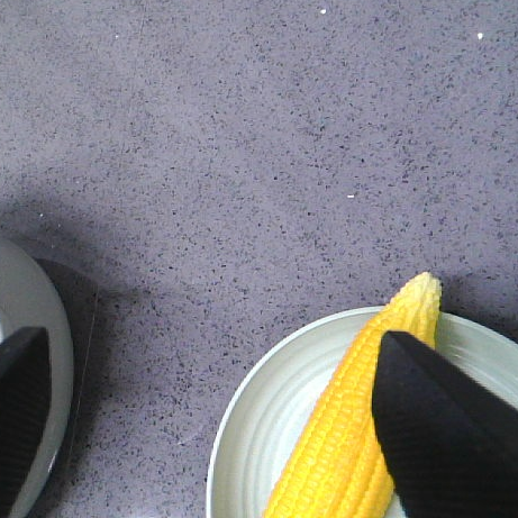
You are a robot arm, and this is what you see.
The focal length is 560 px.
Figure out if the end effector must move up or down in its own image frame to point at the light green plate.
A: down B: up

A

tell me up or down in the wrist image to point at the corn located at 335,478
A: up B: down

B

How far ahead along the tool axis is the corn located at 335,478 from the TCP?
A: 17.7 centimetres B: 55.4 centimetres C: 31.3 centimetres D: 10.0 centimetres

D

